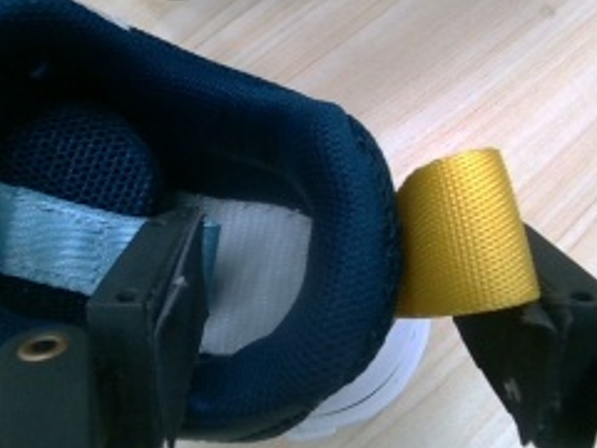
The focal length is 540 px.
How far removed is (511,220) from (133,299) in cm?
5.5

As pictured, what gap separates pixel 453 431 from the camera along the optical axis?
17.4 cm

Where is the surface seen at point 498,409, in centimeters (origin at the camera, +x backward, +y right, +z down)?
(-17.7, 6.4, 6.0)

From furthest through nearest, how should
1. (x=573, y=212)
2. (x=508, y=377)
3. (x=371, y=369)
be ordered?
1. (x=573, y=212)
2. (x=371, y=369)
3. (x=508, y=377)

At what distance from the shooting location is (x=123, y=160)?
0.12 m

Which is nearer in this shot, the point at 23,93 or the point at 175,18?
the point at 23,93

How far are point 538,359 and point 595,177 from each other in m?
0.15

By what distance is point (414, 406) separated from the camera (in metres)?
0.17

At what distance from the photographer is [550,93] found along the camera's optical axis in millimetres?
207

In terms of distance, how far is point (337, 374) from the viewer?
83 mm

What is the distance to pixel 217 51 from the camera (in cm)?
19.1

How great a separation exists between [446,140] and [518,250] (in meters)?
0.12

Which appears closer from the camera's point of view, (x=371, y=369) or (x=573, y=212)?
(x=371, y=369)

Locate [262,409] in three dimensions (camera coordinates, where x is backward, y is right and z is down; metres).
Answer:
(-0.085, -0.006, 0.029)

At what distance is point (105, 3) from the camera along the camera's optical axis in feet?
0.62

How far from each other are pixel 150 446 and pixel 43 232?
63 mm

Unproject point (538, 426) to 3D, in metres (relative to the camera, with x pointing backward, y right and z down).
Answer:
(-0.077, 0.034, 0.028)

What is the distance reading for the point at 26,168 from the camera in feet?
0.38

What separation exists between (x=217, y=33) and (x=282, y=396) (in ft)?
0.48

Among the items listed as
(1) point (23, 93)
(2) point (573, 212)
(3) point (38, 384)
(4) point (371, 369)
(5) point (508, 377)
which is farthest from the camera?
(2) point (573, 212)

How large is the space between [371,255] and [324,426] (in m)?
0.10

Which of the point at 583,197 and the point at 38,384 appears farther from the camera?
the point at 583,197

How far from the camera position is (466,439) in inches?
6.84
